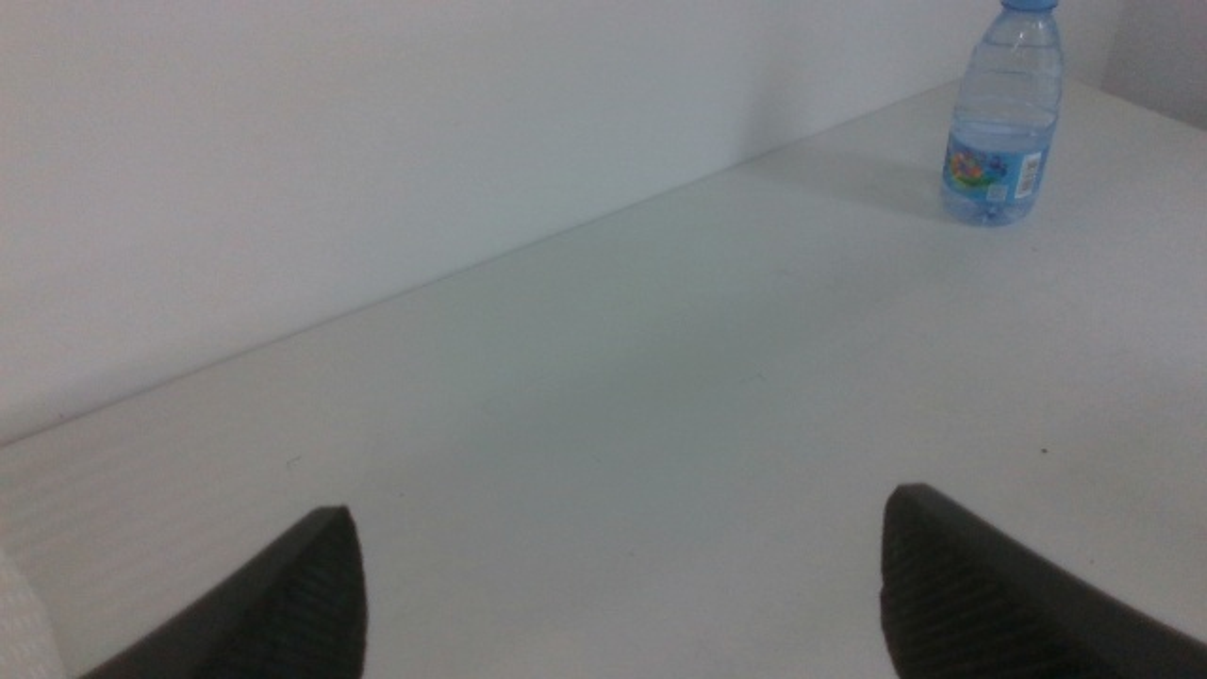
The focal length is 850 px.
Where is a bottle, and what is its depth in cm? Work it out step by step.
Pixel: (1008, 104)
Edges: (957, 102), (1057, 119)
Size in the image = sqrt((1057 - 957)^2 + (119 - 102)^2) = 101 px
Real size: about 6.2 cm
Depth = focal length * real size / size in the image = 850 * 6.2 / 101 = 52.2 cm
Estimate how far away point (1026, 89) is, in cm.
53.4
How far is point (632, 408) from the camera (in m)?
0.500
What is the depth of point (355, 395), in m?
0.533
